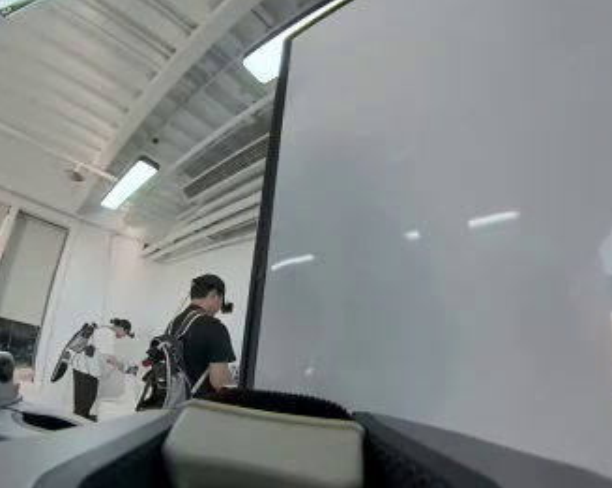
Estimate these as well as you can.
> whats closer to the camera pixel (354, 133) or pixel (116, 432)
pixel (116, 432)
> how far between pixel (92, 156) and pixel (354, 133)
~308.9 centimetres
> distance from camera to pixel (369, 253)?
~22.2 centimetres
